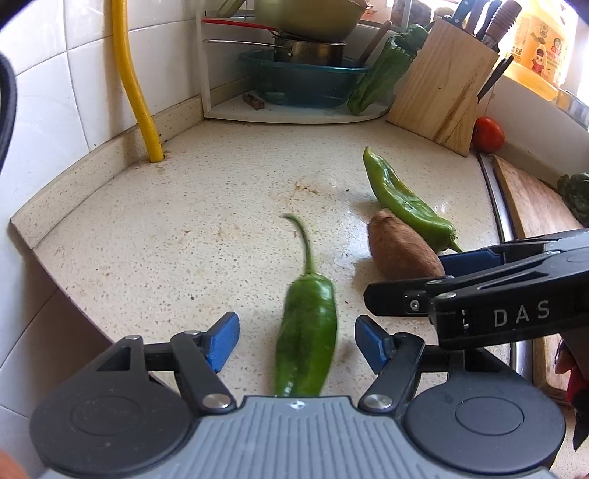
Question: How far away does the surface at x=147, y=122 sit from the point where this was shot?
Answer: 0.253 m.

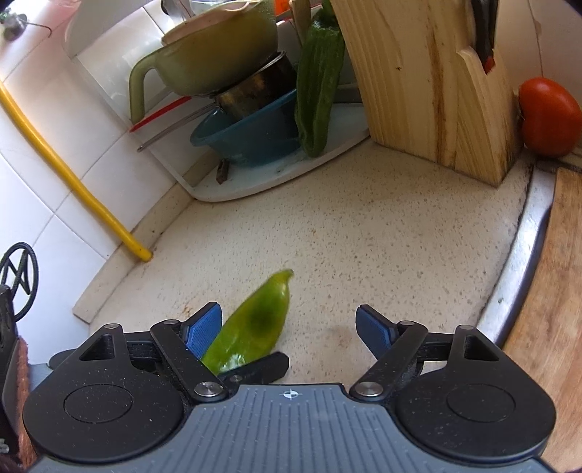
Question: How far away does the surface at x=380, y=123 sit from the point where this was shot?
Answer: 0.246 m.

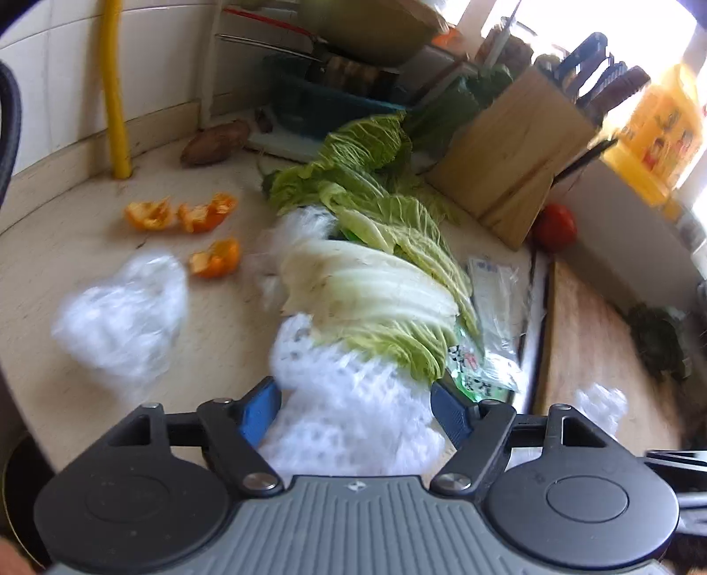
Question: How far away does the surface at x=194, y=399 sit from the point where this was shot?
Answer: 0.169 m.

